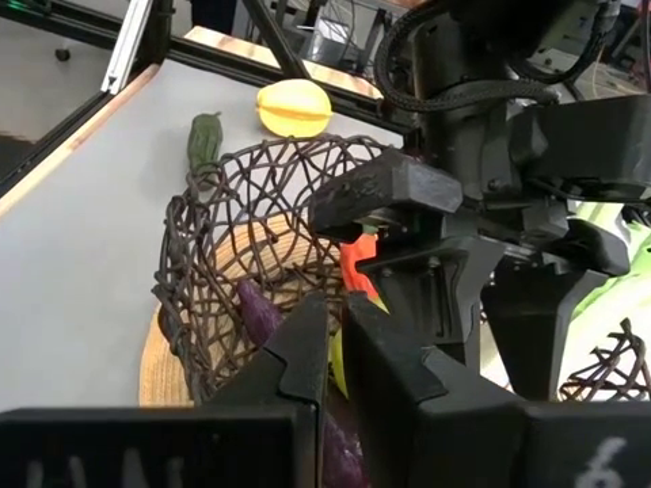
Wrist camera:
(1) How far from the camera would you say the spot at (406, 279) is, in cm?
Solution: Somewhere near 19cm.
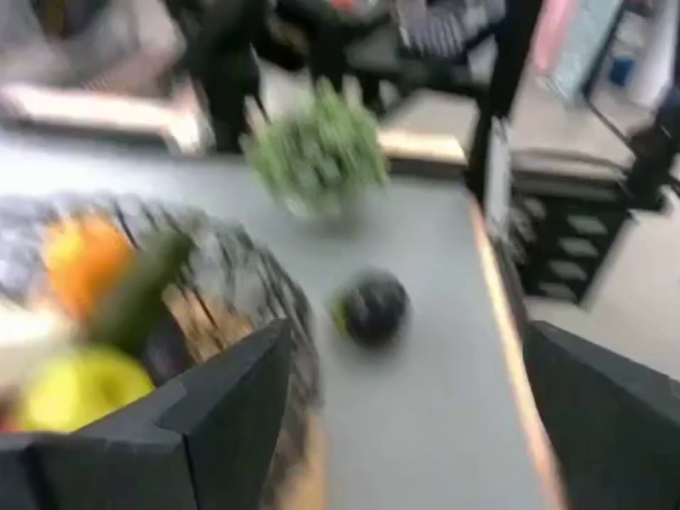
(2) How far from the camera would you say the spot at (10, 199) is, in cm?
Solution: Somewhere near 55cm.
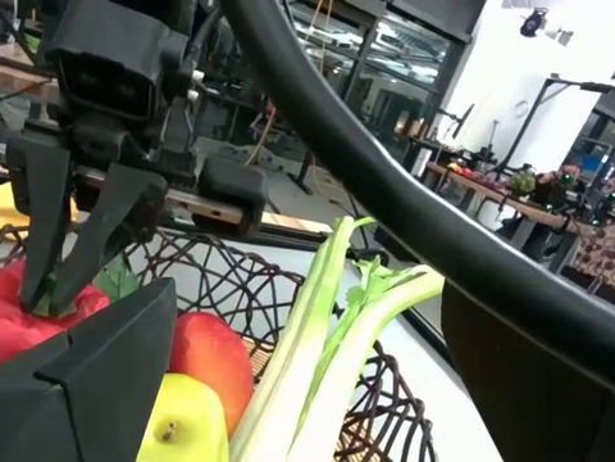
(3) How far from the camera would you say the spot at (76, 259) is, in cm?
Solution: Somewhere near 18cm.
